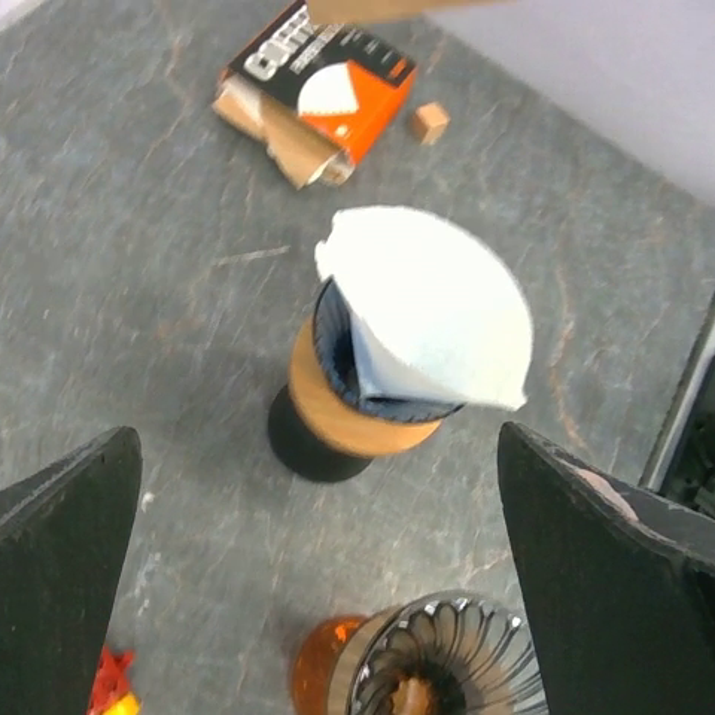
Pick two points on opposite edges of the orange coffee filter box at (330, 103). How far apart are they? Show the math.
Real size ≈ 13.9 cm
Edge pixels: (252, 41), (375, 139)
Size in pixels = √((375 - 252)² + (139 - 41)²) = 157 px
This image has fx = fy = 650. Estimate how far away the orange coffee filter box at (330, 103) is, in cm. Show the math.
Depth = focal length × real size / size in pixels = 650 × 13.9 / 157 = 57.5 cm
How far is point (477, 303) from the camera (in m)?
0.307
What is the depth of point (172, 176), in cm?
56.8
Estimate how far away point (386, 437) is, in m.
0.367
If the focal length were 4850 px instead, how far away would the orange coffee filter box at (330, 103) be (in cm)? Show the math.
Depth = focal length × real size / size in pixels = 4850 × 13.9 / 157 = 429.4 cm
